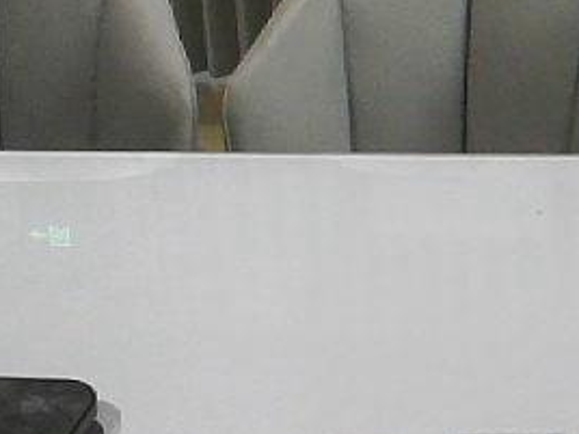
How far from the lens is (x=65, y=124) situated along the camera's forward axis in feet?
4.12

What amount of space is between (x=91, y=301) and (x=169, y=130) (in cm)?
49.3

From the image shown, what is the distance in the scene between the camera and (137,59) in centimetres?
116.1

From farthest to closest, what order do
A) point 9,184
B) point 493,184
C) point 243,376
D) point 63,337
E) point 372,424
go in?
point 9,184 > point 493,184 > point 63,337 > point 243,376 > point 372,424

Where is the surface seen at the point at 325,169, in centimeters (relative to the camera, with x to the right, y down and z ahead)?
(3.0, -4.0, 88.6)

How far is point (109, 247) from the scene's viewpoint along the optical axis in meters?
0.74

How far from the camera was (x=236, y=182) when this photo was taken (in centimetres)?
86.8

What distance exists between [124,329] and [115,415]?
5.68 inches

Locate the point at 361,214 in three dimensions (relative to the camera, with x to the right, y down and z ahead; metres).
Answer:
(0.053, -0.002, 0.783)

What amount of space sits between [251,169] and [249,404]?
386mm

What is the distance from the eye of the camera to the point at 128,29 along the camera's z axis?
3.865 feet

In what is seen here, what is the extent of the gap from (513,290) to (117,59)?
66.7cm

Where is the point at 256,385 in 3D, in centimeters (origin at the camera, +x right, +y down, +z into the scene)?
(-1.7, 8.7, 55.1)

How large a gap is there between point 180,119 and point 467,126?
32.2cm

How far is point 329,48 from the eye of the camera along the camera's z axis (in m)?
1.18

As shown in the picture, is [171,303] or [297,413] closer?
[297,413]

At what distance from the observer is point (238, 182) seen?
868 mm

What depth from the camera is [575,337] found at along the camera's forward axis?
58.0 cm

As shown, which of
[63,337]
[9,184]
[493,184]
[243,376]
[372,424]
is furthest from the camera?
[9,184]

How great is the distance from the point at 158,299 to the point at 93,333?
2.09 inches

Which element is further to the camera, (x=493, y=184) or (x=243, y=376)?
(x=493, y=184)

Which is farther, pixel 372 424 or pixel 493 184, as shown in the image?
pixel 493 184

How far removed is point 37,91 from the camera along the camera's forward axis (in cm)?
126.7
